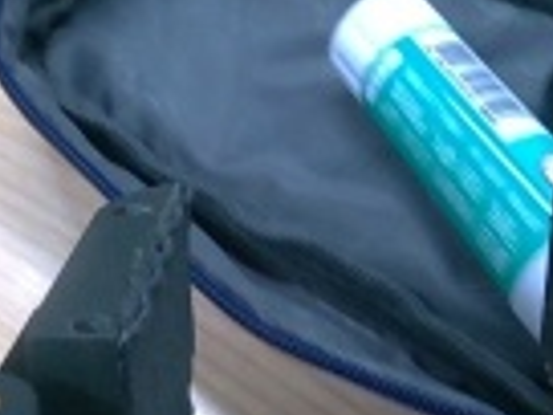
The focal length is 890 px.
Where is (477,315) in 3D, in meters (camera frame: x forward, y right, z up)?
(0.162, 0.037, -0.020)

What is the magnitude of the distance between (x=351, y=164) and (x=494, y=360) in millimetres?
52

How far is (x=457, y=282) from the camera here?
166 mm

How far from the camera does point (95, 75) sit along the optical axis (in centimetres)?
20.3

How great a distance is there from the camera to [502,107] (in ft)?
0.531

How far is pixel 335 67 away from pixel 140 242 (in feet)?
0.371

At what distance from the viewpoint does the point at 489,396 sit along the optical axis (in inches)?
5.98

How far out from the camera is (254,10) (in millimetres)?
220

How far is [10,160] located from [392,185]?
9.3 centimetres

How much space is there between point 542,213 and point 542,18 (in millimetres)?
79

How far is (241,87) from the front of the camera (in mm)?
203

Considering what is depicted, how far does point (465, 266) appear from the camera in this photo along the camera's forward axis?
6.56 inches

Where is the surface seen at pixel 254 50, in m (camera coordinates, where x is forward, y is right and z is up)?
(0.211, -0.005, 0.037)

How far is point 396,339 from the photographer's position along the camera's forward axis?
0.163 m

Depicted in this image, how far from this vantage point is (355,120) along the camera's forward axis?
0.193m

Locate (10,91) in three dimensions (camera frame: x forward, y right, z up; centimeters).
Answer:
(17.1, -5.1, 2.2)

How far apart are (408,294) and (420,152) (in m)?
0.027
